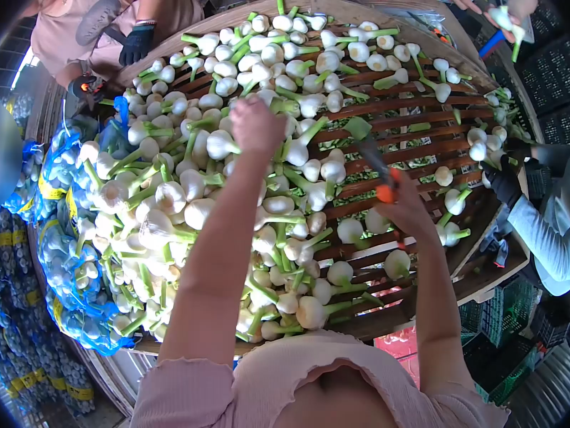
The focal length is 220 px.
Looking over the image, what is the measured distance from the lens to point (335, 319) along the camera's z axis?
1.614 ft

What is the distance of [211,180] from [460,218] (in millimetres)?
621

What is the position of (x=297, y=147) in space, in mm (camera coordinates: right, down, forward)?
(24, -136, 435)

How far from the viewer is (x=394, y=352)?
1.225m

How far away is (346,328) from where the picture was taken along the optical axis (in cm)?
44.7

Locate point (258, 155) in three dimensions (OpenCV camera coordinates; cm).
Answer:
(-3.2, -7.1, 26.1)

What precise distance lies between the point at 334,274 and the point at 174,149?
0.463 meters

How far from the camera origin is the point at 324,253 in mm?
494

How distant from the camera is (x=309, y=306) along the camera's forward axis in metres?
0.407

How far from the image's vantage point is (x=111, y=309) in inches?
20.09

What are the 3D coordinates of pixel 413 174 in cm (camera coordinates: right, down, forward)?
(30.7, -9.7, 45.9)

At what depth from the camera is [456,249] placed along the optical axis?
1.377 feet

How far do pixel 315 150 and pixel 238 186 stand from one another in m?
0.299

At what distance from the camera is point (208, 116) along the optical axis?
17.84 inches

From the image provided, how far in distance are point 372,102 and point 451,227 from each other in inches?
14.31

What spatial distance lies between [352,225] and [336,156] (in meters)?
0.153

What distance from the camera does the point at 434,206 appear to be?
1.578ft
